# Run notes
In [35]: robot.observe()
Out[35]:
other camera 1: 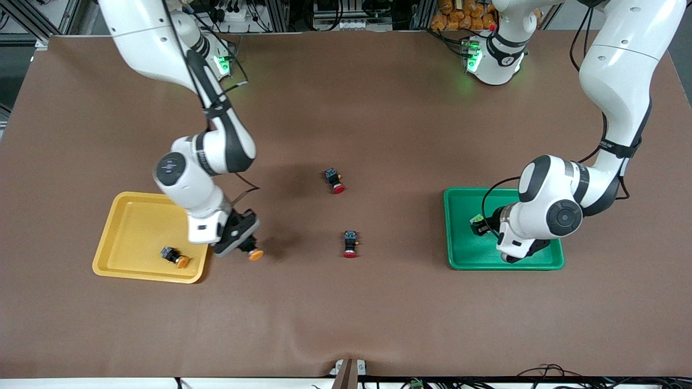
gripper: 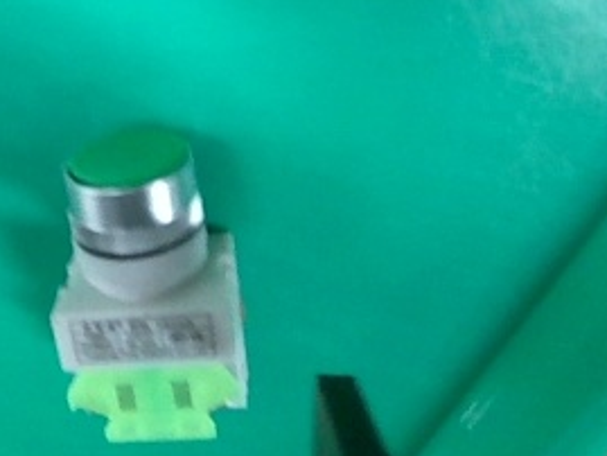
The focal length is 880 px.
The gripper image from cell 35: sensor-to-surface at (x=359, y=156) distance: 8 inches
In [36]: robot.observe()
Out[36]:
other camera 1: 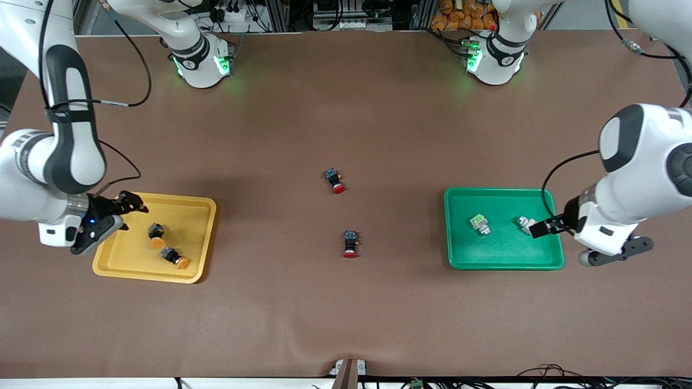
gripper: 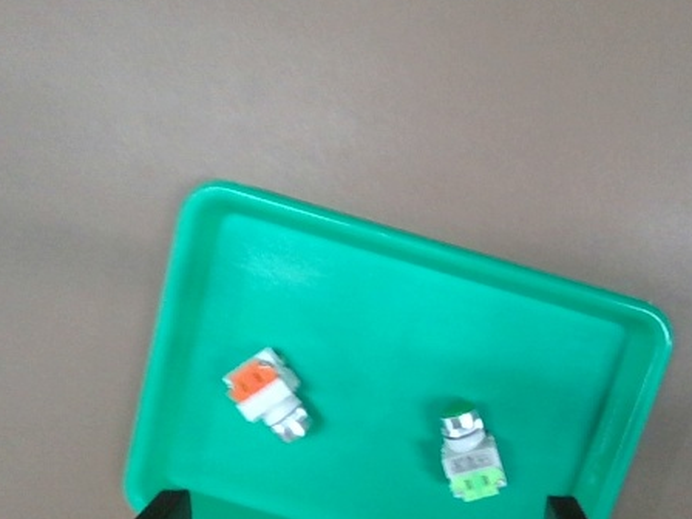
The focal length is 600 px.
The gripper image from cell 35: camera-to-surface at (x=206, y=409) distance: 8 inches
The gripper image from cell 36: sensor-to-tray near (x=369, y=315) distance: 17 inches
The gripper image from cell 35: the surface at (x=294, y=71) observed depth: 7 inches
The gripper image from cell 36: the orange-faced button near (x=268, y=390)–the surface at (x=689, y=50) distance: 14 inches
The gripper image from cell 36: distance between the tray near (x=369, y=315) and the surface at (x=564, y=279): 5 inches
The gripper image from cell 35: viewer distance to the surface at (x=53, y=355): 9 inches
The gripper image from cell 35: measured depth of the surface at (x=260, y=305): 8 inches
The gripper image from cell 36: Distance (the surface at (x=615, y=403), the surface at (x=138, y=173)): 15 inches
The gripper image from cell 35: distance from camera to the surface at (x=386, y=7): 7 inches
